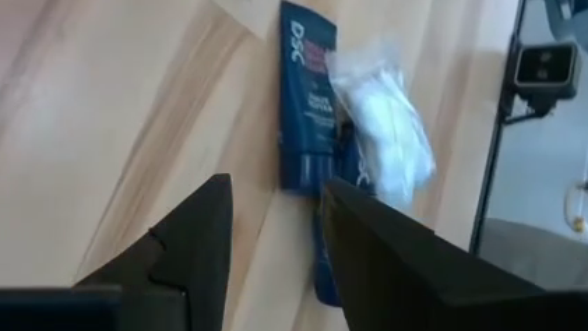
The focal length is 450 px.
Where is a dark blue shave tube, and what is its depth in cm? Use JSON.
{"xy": [306, 28], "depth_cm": 25.0}
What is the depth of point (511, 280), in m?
0.060
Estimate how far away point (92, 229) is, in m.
0.184
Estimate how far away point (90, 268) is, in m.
0.183
